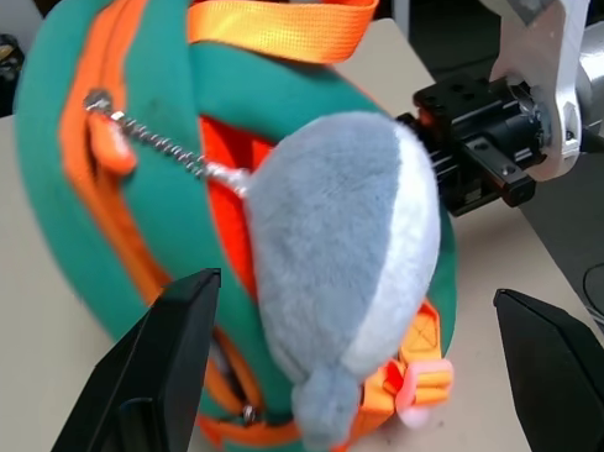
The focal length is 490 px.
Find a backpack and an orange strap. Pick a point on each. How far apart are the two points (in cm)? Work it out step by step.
Backpack: pixel (185, 57), depth ≈ 16.3 cm
Orange strap: pixel (306, 32), depth ≈ 17.8 cm
Offset across the image ≈ 4.3 cm
Depth offset = 17.8 - 16.3 = 1.5 cm
Straight-line distance = √(offset across the image² + depth offset²) = √(4.3² + 1.5²) = 4.6 cm
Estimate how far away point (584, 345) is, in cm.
9.3
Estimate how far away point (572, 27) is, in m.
0.215
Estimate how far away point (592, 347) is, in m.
0.092
